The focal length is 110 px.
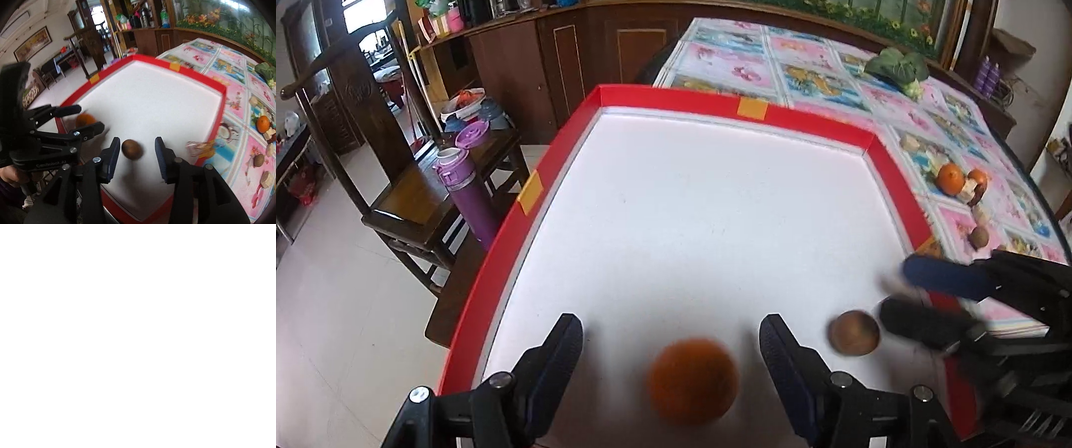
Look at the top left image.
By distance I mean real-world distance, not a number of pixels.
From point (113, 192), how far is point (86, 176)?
0.075 m

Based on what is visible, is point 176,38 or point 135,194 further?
point 176,38

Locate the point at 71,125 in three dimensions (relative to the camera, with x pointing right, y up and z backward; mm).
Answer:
(-131, -23, -183)

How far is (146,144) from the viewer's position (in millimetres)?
138

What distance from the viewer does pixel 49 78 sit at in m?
2.531

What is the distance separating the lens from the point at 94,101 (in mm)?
210

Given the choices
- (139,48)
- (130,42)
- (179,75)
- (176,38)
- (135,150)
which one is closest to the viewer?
(135,150)

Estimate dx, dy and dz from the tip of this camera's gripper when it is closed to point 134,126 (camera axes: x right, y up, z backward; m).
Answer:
(-0.004, 0.017, -0.029)

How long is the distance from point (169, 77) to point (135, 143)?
16.6 centimetres

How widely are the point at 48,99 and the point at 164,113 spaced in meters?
3.038

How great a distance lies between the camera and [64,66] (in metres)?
2.797

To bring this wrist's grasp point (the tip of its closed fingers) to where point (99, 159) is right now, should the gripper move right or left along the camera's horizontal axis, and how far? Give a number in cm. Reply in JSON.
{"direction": "left", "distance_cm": 3.2}

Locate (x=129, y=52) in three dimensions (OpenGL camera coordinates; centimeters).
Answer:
(-11.9, 102.4, -158.6)

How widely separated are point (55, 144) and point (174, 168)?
0.380 feet

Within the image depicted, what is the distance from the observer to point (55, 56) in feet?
8.839

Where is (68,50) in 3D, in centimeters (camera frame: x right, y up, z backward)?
(-222.2, 206.3, -246.2)

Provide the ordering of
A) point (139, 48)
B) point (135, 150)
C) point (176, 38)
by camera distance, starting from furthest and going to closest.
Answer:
point (139, 48) → point (176, 38) → point (135, 150)

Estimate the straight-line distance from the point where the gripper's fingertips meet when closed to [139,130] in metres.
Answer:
0.026

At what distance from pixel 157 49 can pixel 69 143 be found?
154.2 centimetres

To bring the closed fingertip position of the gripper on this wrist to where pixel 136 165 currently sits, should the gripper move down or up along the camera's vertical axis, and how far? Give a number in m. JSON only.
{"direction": "down", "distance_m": 0.029}

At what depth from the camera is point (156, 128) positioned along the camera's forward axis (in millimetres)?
150

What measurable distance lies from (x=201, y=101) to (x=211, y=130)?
6.3 centimetres

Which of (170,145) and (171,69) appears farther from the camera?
(171,69)

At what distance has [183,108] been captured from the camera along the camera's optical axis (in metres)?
0.163

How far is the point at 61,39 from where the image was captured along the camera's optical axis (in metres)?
2.690

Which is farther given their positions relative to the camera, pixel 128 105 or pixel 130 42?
pixel 130 42

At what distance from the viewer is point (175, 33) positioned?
3.334ft
